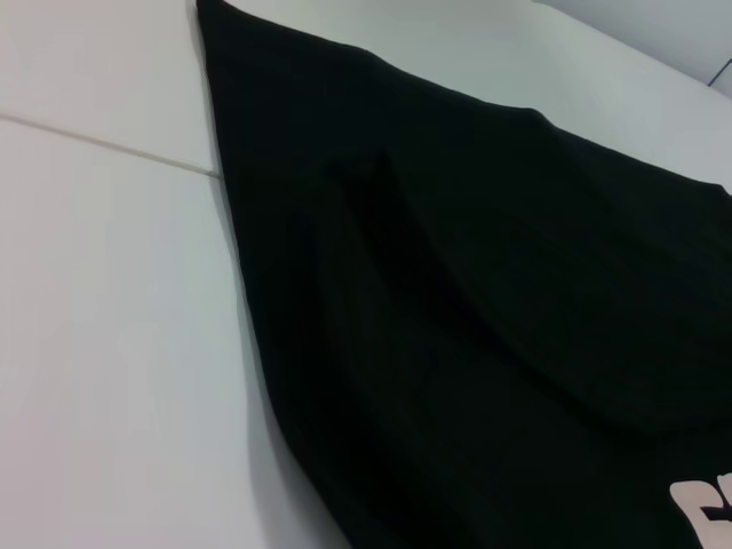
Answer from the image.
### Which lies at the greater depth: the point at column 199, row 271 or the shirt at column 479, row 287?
the shirt at column 479, row 287

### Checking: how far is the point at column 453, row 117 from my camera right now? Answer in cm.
~48.8 centimeters

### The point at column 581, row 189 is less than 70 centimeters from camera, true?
yes

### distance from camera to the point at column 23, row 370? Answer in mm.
~204 millimeters

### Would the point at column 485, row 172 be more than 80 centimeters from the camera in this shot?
no

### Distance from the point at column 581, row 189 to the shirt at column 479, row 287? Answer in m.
~0.197 meters

